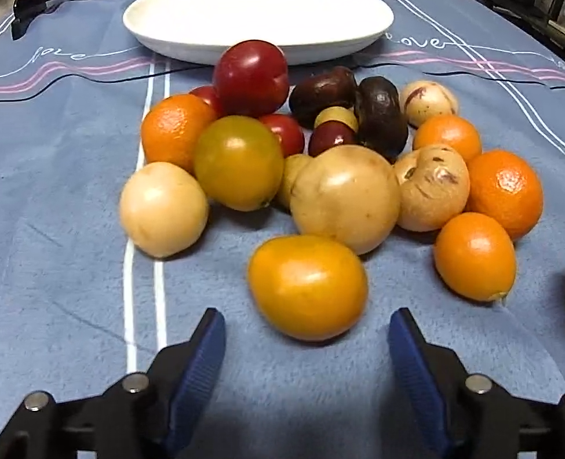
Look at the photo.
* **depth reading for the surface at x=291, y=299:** 0.11 metres.
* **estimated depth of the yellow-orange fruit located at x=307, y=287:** 0.11 metres.
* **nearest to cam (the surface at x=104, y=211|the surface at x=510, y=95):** The surface at x=104, y=211.
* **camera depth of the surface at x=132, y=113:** 0.21 metres.
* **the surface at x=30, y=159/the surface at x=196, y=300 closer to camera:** The surface at x=196, y=300.
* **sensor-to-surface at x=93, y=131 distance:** 0.20 metres.
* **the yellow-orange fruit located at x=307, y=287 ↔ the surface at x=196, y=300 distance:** 0.05 metres.
